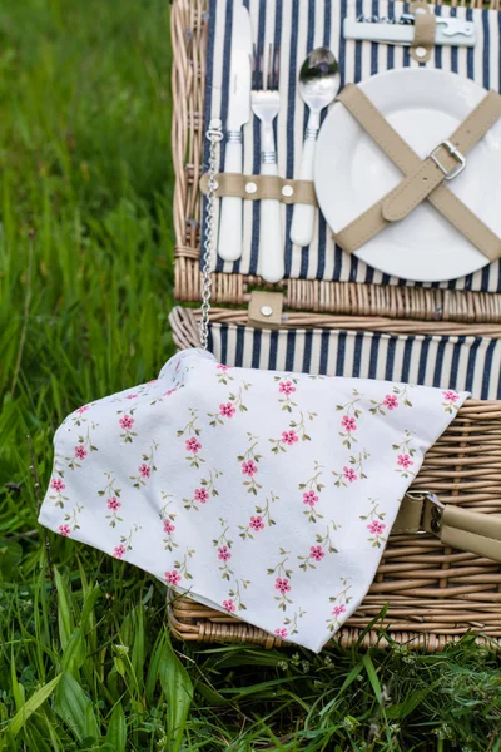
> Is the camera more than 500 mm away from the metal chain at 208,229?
Yes
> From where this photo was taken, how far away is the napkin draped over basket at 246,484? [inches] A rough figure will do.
I'd estimate 37 in.
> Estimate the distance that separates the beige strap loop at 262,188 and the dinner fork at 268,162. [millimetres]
Best guess: 23 mm.
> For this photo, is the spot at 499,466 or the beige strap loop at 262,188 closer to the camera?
Looks like the spot at 499,466.
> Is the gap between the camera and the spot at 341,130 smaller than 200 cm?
Yes
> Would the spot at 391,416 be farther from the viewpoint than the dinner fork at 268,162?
No
